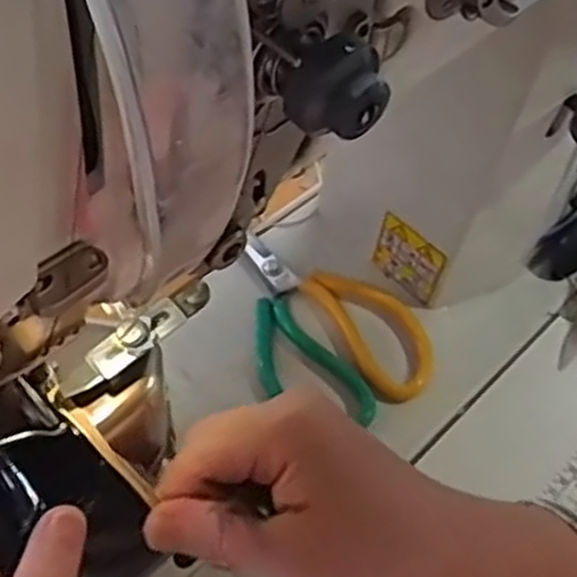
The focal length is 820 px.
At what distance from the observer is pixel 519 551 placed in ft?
1.136

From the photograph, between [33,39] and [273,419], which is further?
[273,419]

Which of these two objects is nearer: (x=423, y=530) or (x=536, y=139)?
(x=423, y=530)

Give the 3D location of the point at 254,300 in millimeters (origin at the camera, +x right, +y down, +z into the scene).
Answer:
(-23, 6, 550)

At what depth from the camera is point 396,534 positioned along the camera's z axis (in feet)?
1.060

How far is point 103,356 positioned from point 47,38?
19.8 cm

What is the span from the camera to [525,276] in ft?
1.925

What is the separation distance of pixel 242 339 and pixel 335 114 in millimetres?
378

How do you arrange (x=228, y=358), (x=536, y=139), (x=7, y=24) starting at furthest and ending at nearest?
(x=228, y=358) > (x=536, y=139) > (x=7, y=24)

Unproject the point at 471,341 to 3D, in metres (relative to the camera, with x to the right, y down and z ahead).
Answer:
(0.116, 0.031, 0.546)

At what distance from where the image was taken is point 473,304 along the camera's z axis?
21.86 inches

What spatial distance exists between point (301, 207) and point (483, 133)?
0.190 meters

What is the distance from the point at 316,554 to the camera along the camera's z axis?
308mm

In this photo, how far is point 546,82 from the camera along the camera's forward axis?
0.402 m

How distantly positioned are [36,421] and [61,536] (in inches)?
1.55

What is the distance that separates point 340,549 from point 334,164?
0.980 feet

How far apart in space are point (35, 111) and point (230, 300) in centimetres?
41.0

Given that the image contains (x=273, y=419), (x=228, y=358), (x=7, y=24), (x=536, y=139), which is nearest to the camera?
(x=7, y=24)

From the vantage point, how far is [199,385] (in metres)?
0.520

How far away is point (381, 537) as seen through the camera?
31.9cm

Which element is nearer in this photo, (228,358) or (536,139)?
(536,139)

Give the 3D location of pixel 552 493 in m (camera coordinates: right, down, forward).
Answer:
(0.149, 0.114, 0.502)

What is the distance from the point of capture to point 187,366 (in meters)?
0.524
